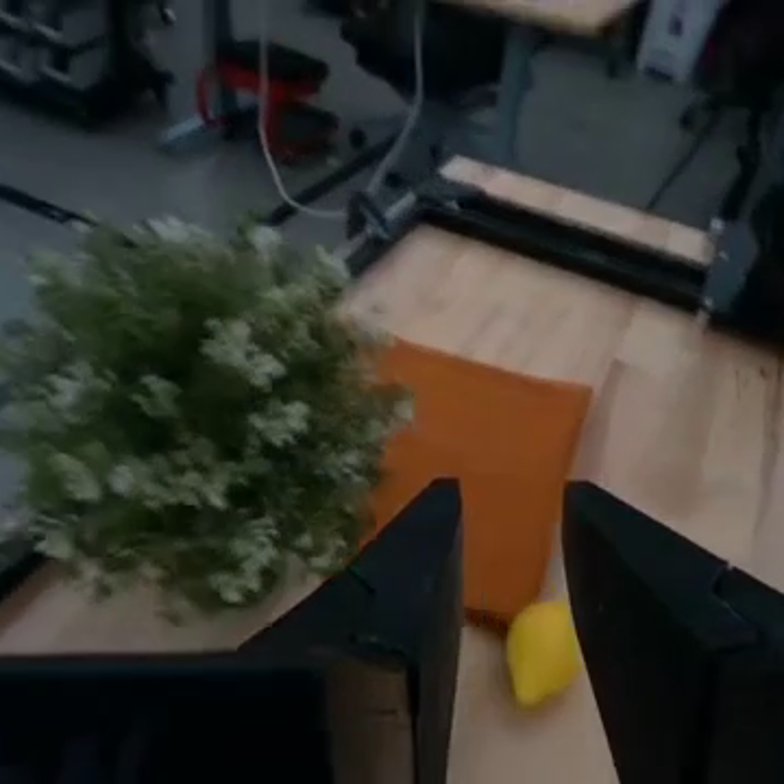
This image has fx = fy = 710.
If x runs from the photo's left edge rightward, is the lemon's x minus the plant's x positive?
=> yes
Is it wrong to say the lemon isn't to the left of the plant?
=> no
If the robot must leave behind whichever item appears nearer the bottom of the photo, which of the lemon or the plant does it take?
=> the plant
If your eyes travel down the frame, which of the lemon or the plant is the final one they meet?
=> the lemon
